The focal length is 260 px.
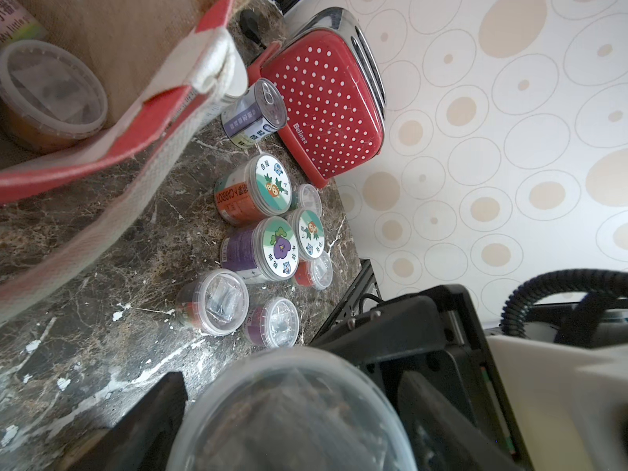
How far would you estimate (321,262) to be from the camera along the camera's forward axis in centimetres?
48.1

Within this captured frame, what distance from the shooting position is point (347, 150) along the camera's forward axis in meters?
0.544

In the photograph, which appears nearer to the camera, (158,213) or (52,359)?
(52,359)

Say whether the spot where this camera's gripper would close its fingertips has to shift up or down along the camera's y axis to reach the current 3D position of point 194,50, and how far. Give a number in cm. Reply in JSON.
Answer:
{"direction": "up", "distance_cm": 12.7}

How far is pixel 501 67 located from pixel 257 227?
622mm

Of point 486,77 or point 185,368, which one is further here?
point 486,77

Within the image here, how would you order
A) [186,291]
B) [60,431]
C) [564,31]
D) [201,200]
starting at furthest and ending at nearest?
[564,31] > [201,200] > [186,291] > [60,431]

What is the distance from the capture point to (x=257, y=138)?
17.06 inches

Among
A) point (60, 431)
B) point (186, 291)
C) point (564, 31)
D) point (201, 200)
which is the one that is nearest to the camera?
point (60, 431)

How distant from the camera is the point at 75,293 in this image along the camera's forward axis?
0.228 meters

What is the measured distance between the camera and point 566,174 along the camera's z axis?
60.5 cm

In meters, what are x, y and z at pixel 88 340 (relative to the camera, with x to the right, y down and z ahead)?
(-0.212, 0.092, 0.229)

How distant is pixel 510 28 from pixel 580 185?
0.337 metres

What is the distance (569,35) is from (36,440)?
3.072 feet

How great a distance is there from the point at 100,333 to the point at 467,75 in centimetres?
79.0

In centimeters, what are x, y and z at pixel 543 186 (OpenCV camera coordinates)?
(50.2, -10.1, 62.7)

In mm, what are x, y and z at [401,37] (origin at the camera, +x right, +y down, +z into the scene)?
(205, -445, 650)

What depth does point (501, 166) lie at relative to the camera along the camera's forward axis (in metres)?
0.645

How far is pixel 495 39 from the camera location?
583 millimetres

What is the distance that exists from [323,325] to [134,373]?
36.8cm

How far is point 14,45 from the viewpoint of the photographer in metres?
0.174

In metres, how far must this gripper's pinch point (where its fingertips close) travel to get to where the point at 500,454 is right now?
0.059

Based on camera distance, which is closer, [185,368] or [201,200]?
[185,368]

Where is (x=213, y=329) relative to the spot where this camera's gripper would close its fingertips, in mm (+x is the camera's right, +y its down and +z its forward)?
(-100, 44, 178)

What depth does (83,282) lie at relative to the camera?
234mm

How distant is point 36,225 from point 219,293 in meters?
0.175

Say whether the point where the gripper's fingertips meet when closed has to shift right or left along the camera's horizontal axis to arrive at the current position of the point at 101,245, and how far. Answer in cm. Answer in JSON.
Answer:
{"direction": "left", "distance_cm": 12.0}
